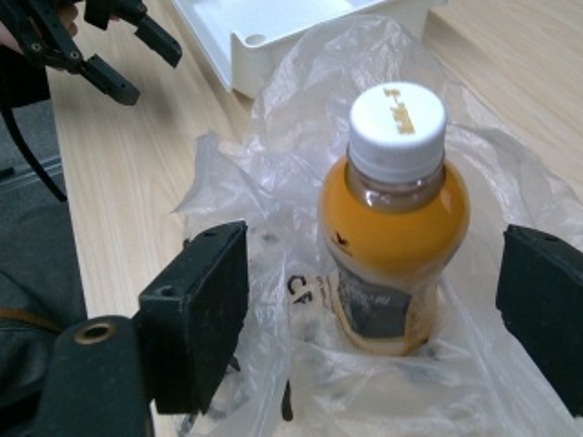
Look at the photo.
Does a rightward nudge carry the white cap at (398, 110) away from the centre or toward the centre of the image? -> away from the centre
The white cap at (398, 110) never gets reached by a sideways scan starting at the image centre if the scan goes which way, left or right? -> left
